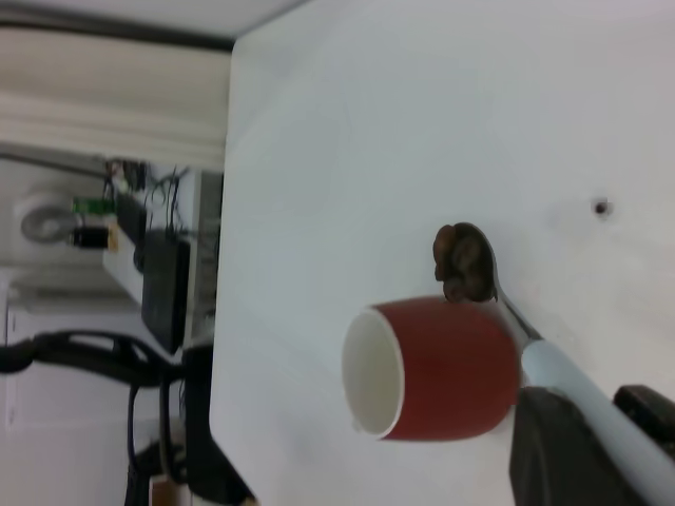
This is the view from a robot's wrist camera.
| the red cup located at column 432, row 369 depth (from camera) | 35.4 centimetres |
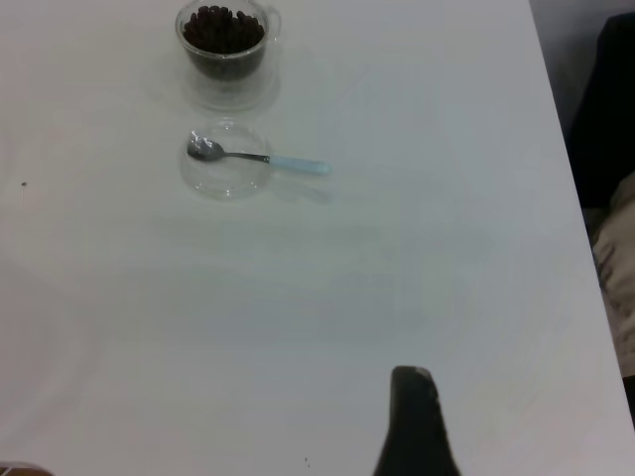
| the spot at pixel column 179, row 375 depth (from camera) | 45.9 centimetres |
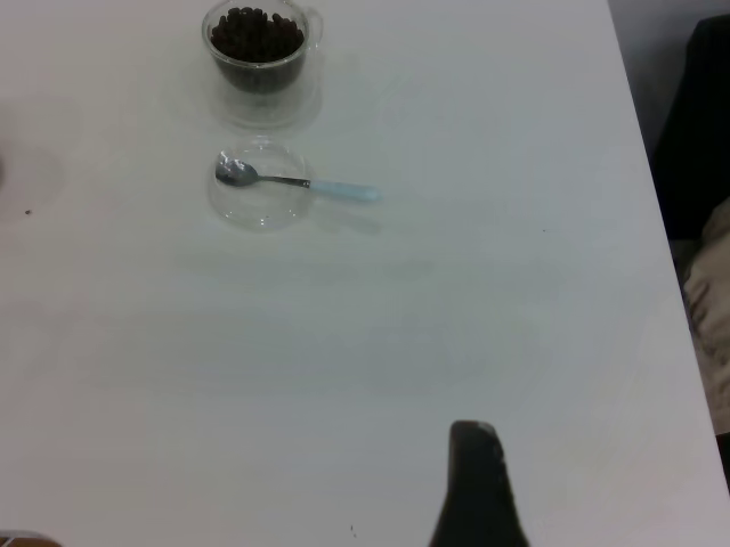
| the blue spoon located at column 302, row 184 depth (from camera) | 56.4 centimetres |
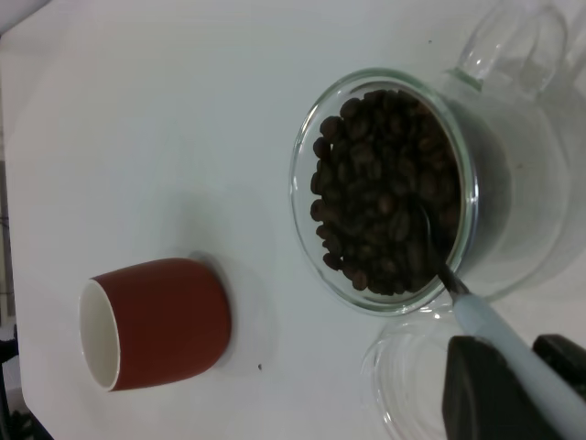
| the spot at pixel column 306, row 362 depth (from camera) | 35.2 centimetres |
